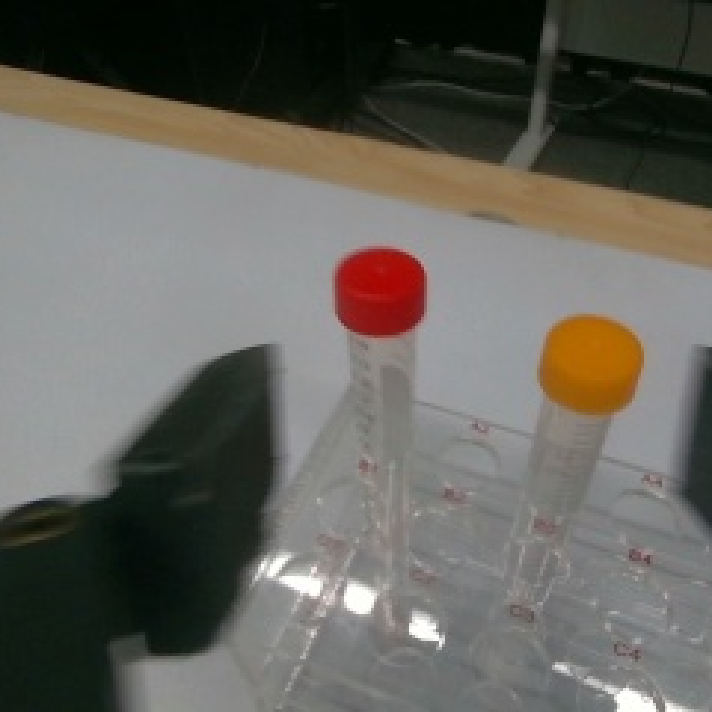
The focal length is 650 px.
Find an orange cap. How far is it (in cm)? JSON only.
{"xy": [591, 357], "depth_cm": 13.2}
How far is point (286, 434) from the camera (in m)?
0.27
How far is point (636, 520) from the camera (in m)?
0.17
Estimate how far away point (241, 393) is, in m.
0.08
